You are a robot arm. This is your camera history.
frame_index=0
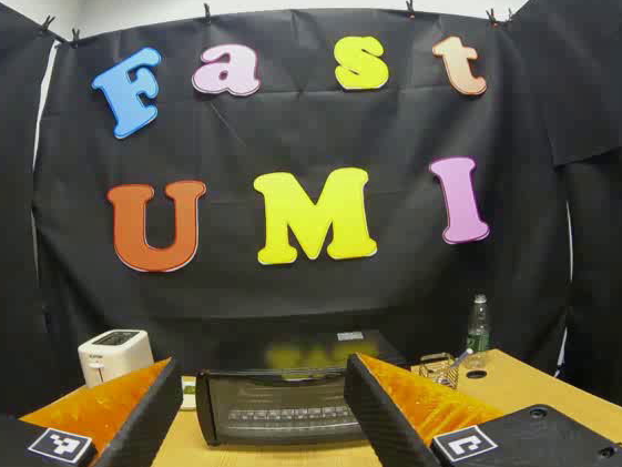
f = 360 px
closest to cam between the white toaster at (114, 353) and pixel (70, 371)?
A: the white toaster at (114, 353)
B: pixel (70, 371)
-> A
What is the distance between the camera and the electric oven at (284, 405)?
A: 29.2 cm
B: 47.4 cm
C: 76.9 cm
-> B
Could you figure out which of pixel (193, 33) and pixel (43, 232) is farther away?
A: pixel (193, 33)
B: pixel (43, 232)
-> A
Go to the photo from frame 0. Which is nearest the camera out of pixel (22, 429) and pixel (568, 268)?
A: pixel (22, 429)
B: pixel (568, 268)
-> A
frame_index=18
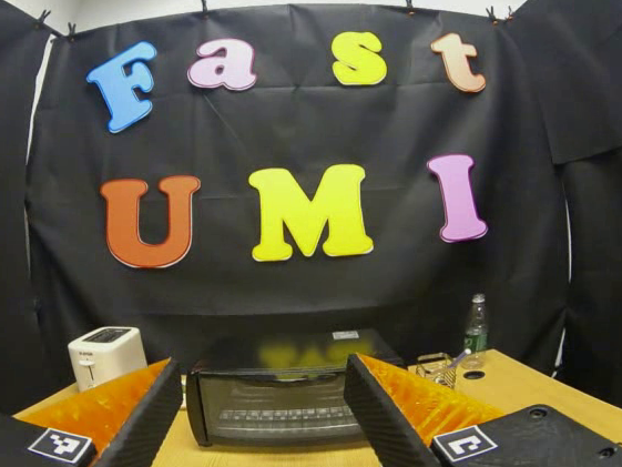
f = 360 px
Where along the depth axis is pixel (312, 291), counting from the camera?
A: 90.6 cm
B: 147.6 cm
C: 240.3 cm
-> A
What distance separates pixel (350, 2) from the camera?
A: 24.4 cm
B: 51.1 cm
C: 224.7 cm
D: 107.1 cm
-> D
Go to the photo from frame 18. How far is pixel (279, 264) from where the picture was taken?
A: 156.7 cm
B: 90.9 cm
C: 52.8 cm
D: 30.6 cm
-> B
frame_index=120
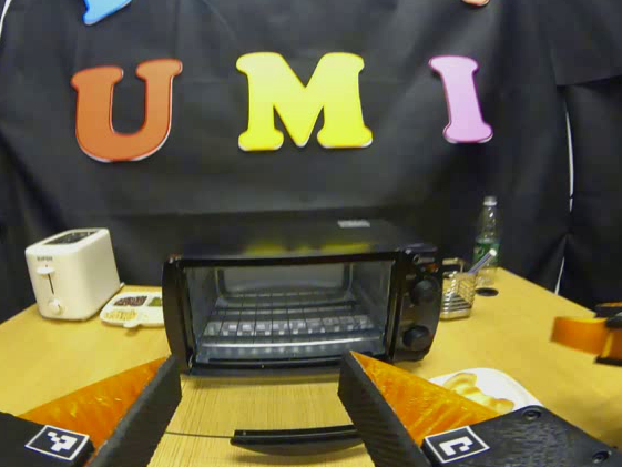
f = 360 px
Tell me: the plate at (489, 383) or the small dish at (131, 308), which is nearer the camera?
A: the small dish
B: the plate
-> B
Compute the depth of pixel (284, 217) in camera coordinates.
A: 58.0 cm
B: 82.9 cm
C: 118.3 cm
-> B
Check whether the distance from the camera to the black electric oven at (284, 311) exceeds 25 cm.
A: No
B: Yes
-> B
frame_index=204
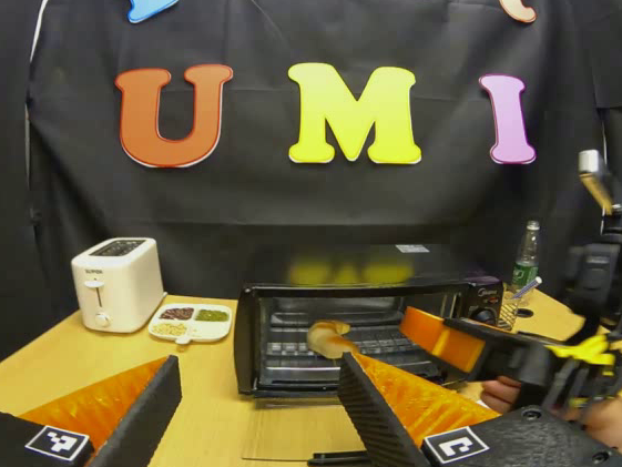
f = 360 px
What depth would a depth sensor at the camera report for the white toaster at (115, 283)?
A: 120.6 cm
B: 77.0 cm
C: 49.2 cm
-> C
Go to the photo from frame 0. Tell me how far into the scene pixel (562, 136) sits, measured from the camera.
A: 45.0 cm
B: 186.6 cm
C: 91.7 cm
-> C
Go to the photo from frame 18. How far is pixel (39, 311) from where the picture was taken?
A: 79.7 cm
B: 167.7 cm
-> A
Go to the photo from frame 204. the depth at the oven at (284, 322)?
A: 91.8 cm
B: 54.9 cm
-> B
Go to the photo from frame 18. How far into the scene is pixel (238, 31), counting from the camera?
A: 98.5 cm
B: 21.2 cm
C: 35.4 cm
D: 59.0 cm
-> A
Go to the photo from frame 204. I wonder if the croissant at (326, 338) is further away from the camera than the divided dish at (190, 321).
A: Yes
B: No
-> B
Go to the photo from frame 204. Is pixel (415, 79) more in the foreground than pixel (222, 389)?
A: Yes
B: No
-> B
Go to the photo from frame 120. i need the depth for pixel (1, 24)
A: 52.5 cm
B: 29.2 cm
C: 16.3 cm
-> A
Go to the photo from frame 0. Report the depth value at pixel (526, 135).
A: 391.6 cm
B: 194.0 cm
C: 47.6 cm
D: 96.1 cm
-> D
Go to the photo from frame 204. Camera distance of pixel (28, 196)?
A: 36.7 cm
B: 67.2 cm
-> B
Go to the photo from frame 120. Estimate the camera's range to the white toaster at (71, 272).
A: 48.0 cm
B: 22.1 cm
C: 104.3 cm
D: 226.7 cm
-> A
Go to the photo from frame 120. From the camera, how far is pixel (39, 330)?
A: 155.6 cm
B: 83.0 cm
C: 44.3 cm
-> C
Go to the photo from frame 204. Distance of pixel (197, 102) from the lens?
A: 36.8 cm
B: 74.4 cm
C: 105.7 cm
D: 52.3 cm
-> B
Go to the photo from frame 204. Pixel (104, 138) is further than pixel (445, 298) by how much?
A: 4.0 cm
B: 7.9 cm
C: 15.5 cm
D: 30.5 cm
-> D
